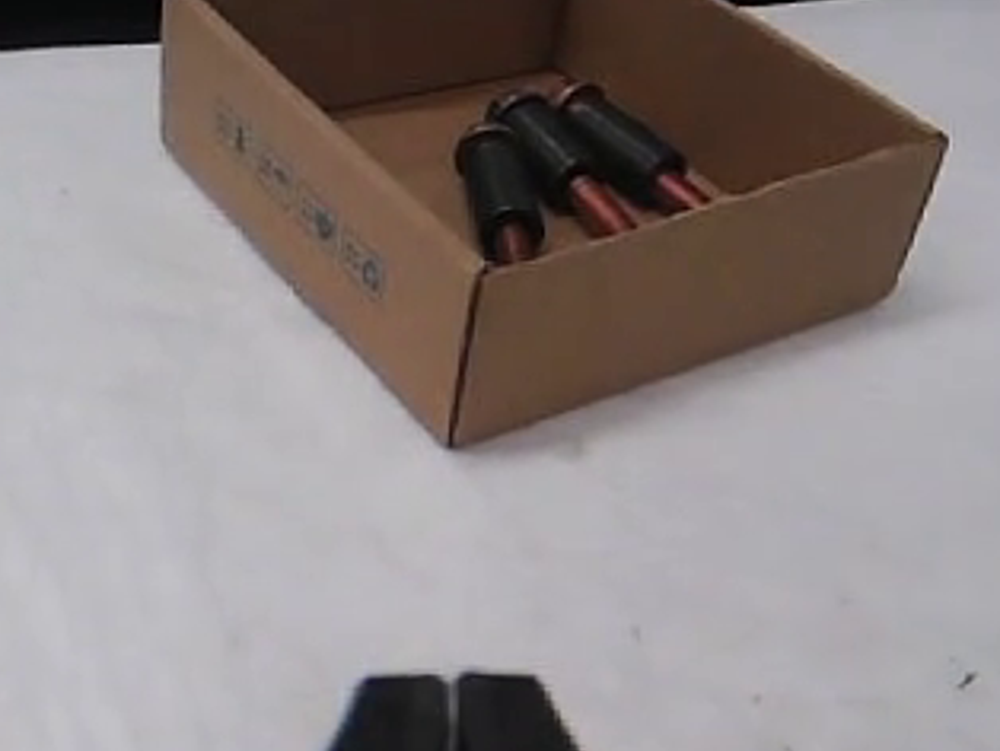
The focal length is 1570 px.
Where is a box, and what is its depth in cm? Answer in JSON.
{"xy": [530, 348], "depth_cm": 34.1}
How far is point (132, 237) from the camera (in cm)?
39.8
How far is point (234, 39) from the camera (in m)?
0.383
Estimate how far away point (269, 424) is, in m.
0.347
